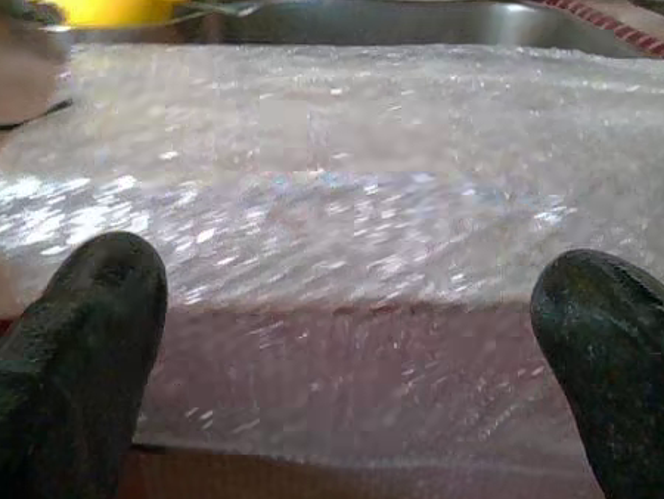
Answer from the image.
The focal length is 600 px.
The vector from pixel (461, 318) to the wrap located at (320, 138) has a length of 11.2 cm.
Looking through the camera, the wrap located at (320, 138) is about 28.9 cm away.
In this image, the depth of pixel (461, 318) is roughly 29.5 cm.
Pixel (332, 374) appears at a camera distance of 33.3 cm.
